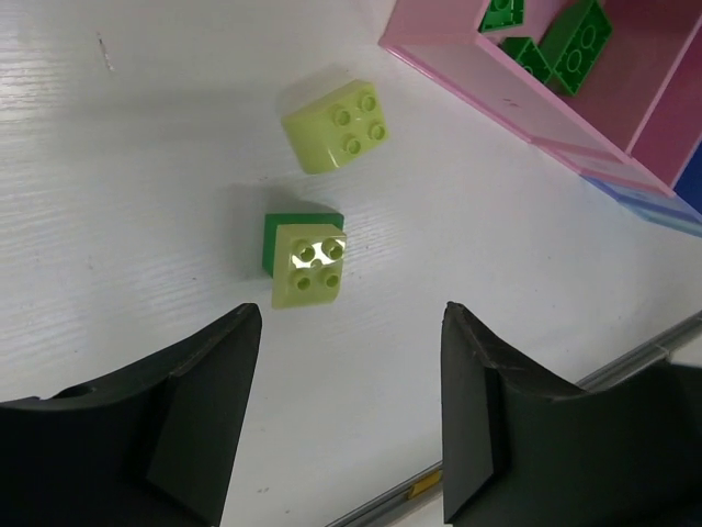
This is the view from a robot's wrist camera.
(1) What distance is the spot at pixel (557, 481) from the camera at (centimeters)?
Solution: I'd say 5.5 cm.
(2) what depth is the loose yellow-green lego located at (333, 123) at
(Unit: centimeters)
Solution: 21.3 cm.
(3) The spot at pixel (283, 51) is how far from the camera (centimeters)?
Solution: 20.8 cm or so.
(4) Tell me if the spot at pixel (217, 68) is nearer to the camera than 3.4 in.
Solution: no
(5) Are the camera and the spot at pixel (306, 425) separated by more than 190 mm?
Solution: yes
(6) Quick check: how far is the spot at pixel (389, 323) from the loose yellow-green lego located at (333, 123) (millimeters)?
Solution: 158 mm or so.
